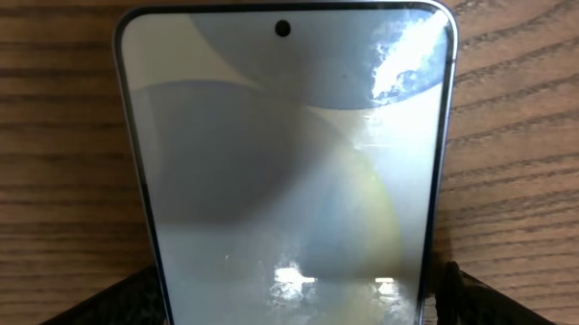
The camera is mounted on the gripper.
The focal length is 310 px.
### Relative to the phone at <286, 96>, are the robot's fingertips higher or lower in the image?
lower

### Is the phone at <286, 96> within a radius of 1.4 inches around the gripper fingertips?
no

